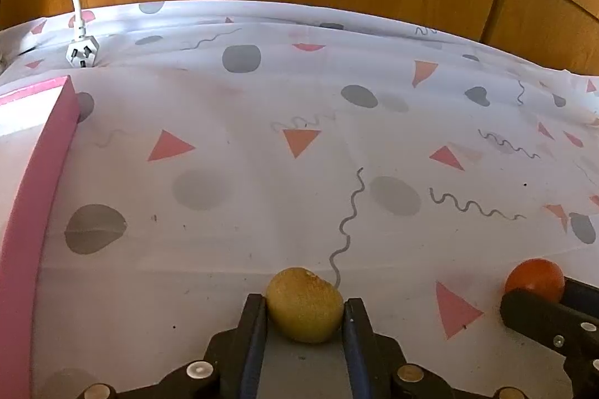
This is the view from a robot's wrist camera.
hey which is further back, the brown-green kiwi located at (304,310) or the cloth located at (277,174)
Farther: the cloth
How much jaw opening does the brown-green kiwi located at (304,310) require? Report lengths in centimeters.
2.9 centimeters
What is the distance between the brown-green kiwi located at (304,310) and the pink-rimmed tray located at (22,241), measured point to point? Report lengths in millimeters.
They're about 109 millimeters apart.
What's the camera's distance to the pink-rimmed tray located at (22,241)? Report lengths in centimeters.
Close to 9.6 centimeters.
